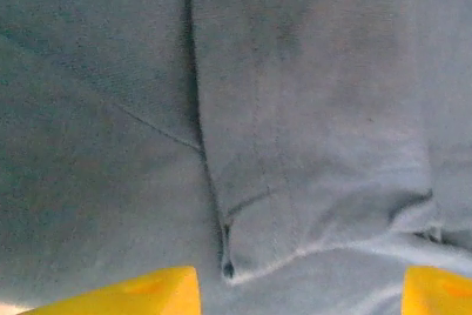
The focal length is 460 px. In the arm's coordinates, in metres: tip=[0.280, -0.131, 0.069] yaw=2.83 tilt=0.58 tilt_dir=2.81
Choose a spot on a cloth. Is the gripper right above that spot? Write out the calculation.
Cloth: pixel (302, 69)
Going straight down, the gripper lands at: (194, 166)
Offset right in the picture ≈ 0.037 m
Offset up in the picture ≈ 0.023 m
Picture right, in the arm's axes = (cos(yaw), sin(yaw)) = (cos(2.83), sin(2.83)) = (-0.952, 0.307)
Picture up, in the arm's axes = (-sin(yaw), cos(yaw)) = (-0.307, -0.952)
Move = offset right · picture right + offset up · picture up = 0.037 · (-0.952, 0.307) + 0.023 · (-0.307, -0.952) = (-0.042, -0.011) m
Target = tip + move = (0.280, -0.131) + (-0.042, -0.011) = (0.238, -0.142) m
Distance to move = √((-0.042)² + (-0.011)²) = 0.043 m
Lined up (within 0.02 m)? 0.043 ≥ 0.02, so no
